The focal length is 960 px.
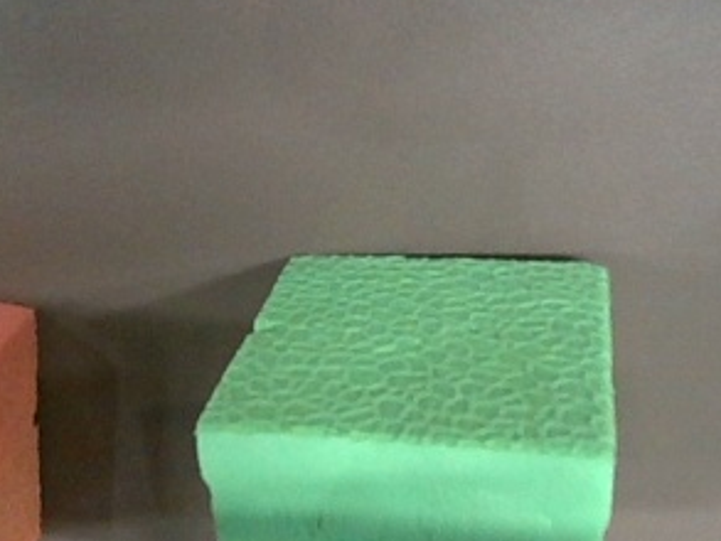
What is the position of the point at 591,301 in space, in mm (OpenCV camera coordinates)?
(41, 5, 166)

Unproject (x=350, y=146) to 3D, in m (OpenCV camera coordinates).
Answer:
(-0.002, -0.023, 0.173)

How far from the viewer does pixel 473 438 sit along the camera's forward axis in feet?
0.438

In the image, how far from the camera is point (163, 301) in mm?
193

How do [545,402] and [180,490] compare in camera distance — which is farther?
[180,490]

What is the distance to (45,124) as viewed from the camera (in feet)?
0.572

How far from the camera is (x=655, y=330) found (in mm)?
191

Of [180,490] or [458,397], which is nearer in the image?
[458,397]

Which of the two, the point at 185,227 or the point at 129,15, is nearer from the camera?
the point at 129,15

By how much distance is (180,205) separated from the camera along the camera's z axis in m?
0.182

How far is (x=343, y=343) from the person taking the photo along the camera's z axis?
0.156m

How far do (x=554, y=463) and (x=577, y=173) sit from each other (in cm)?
6.3

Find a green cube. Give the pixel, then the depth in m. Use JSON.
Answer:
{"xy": [412, 493], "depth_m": 0.136}

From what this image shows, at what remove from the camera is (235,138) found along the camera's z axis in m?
0.174

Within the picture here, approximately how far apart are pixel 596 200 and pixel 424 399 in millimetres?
59

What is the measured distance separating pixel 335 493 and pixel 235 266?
0.064 meters

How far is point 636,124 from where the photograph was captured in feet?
0.552

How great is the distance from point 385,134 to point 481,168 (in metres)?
0.019
